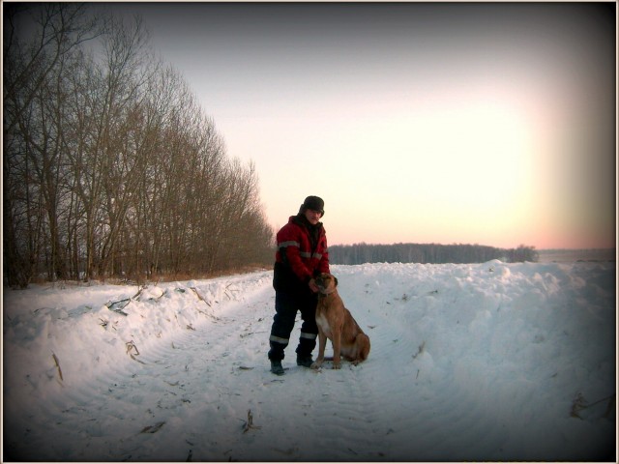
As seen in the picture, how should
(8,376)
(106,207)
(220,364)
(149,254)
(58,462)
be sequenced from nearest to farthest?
(58,462) → (8,376) → (220,364) → (106,207) → (149,254)

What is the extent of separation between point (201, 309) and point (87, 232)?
21.8 ft

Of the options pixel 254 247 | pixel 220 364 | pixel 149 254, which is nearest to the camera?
pixel 220 364

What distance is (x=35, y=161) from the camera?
9977mm

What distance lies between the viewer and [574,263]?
5.87 m

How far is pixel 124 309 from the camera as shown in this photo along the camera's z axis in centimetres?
654

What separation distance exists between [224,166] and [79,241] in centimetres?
1736

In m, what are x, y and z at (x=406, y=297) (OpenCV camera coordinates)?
(2.55, 1.71, 8.80)

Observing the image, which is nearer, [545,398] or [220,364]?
[545,398]

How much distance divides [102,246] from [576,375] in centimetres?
1544

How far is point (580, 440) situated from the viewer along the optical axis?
8.33 feet

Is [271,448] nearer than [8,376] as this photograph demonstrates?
Yes

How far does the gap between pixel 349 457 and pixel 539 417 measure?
1610 mm

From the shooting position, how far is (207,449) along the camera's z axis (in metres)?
2.78

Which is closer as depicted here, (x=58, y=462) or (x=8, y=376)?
(x=58, y=462)

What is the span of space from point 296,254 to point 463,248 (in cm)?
7254

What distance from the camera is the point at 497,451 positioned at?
2656 mm

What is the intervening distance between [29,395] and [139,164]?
14195 millimetres

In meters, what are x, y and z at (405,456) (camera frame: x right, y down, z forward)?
(0.80, 1.87, 2.79)

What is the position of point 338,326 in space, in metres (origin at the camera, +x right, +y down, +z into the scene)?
(0.43, 1.36, 4.84)

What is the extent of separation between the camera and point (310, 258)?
4961 millimetres

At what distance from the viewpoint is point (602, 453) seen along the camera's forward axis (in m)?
2.56

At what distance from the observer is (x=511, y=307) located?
462cm
